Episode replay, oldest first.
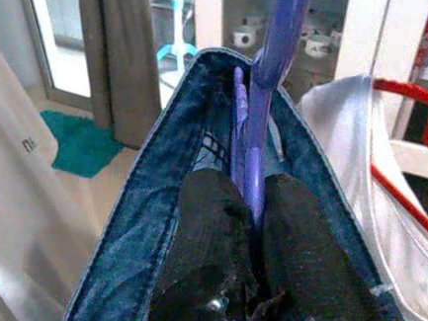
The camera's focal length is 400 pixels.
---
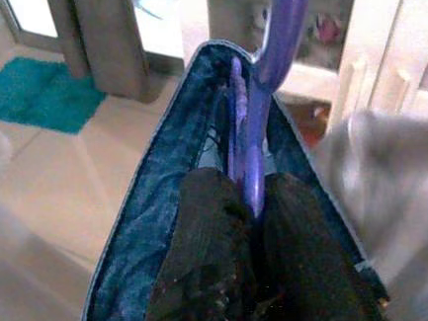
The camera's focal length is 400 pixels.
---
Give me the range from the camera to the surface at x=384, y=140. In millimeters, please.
236 millimeters
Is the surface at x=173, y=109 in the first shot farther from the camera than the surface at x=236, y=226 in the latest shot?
yes
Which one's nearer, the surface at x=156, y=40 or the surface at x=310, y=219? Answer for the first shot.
the surface at x=310, y=219
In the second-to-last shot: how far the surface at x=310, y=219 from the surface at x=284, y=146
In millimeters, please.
108 millimeters
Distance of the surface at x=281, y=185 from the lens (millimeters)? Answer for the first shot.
86 millimeters
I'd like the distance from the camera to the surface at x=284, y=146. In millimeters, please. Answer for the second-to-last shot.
180 millimeters
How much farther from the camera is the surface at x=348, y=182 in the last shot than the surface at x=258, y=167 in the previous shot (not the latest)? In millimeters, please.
170 millimeters
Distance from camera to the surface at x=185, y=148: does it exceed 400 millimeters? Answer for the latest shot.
no
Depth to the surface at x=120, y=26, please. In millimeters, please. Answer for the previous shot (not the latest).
1223 millimeters
